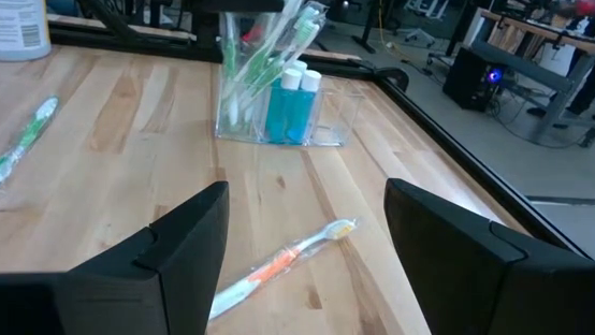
(1) Compute the distance along the gripper's forward axis from the finger tips to the point near (304, 218). [meters] Return JSON.
Solution: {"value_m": 0.199}
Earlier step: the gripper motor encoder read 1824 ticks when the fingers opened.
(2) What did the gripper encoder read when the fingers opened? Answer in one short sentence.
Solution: The gripper encoder read 1824 ticks.
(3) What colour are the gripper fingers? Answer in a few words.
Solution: Black
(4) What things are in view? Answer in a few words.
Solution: Wrapped toothbrushes, clear organizer, blue bottles with white caps, white container, wooden table, black gripper
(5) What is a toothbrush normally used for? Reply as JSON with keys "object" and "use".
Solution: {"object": "toothbrush", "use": "cleaning teeth"}
